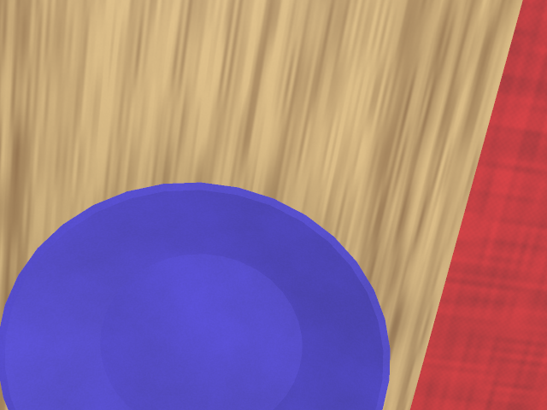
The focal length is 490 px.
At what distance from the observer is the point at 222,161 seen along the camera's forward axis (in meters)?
0.209

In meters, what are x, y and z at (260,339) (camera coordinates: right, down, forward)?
(-0.006, 0.062, 0.225)

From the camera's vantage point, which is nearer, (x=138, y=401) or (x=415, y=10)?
(x=415, y=10)

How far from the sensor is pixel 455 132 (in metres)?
0.209

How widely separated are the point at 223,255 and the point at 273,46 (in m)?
0.091

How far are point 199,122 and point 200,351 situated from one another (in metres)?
0.105

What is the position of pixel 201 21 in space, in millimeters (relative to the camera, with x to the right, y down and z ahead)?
(-29, -74, 196)

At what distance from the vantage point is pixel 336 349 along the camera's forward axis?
0.719 feet

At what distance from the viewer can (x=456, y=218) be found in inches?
8.61

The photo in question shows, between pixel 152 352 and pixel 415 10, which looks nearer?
pixel 415 10

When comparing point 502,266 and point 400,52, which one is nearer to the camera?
point 400,52

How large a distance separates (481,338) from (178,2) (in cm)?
20.4

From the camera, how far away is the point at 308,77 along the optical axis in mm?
202

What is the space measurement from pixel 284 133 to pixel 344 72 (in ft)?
0.116

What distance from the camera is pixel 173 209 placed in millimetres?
195

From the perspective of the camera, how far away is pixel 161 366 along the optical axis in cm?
22.7

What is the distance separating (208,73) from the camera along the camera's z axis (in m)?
0.200
